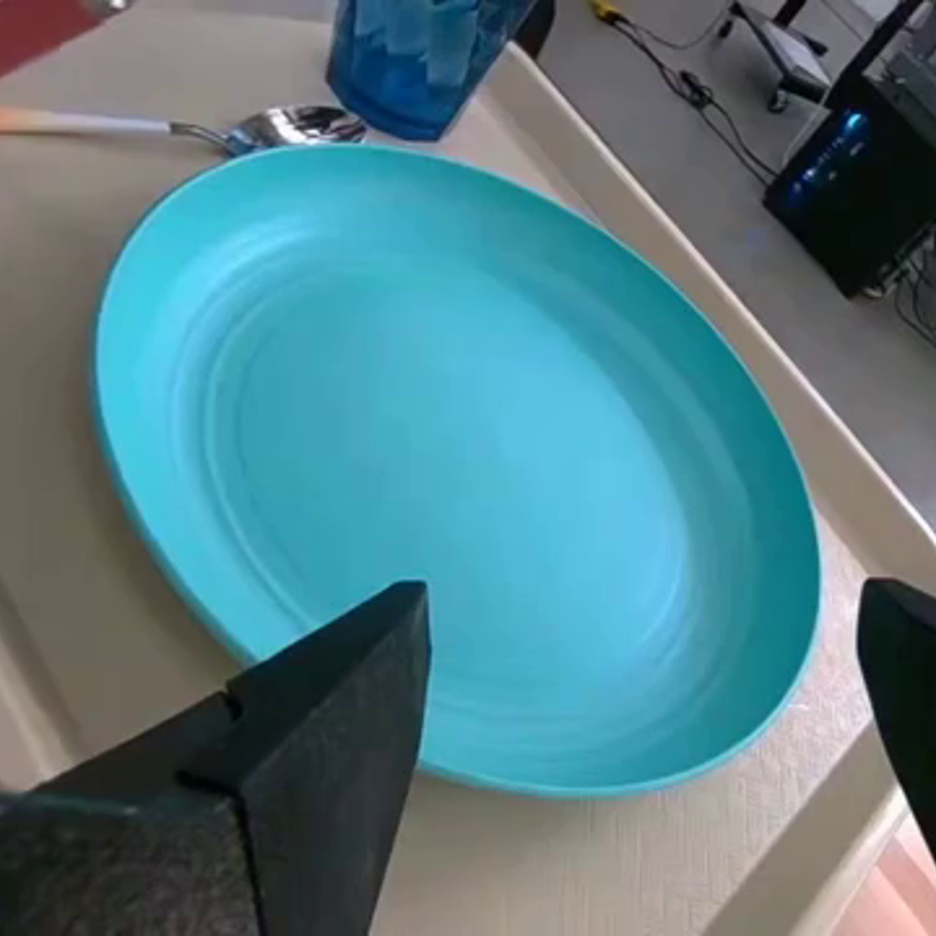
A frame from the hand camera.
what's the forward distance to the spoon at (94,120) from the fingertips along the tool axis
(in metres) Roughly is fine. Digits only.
0.23
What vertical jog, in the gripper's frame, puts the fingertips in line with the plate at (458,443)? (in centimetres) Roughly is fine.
down: 4
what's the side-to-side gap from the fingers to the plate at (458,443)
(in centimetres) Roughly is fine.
left: 5
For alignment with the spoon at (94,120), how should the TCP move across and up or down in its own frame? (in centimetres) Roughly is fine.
left: 18, up: 7
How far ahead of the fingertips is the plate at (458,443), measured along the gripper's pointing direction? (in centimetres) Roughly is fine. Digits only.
18
